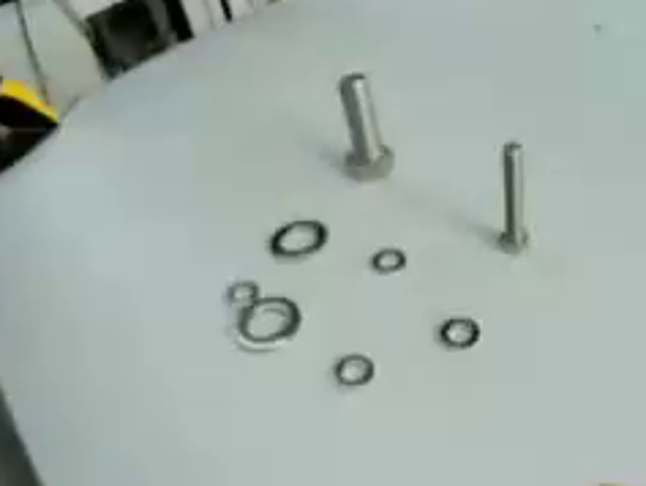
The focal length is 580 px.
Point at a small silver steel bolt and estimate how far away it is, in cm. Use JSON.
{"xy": [369, 162], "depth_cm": 35.9}
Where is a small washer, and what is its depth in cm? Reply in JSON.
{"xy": [295, 238], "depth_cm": 34.1}
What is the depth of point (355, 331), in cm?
27.0
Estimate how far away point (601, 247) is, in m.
0.261
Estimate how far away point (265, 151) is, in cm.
43.9
